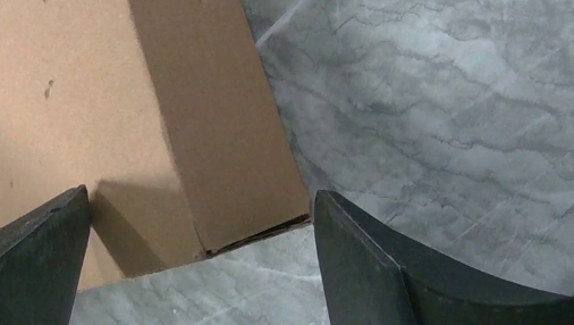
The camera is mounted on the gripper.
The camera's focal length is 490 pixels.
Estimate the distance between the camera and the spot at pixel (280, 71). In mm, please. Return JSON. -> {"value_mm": 177}
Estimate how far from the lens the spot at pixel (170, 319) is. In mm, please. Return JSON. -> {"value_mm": 222}
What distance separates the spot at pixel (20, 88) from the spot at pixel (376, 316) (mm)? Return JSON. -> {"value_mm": 135}
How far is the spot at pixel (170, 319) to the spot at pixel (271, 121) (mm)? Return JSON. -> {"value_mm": 113}
